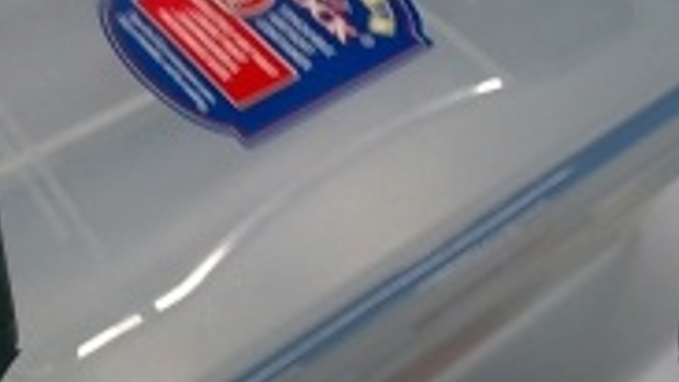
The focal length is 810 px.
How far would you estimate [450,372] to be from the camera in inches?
7.36

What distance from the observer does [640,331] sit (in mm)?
198

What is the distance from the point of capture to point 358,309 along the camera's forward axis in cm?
13.0

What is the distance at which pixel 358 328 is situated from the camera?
0.129 meters

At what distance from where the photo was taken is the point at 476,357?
7.47 inches

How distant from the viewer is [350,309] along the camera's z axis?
0.130 m
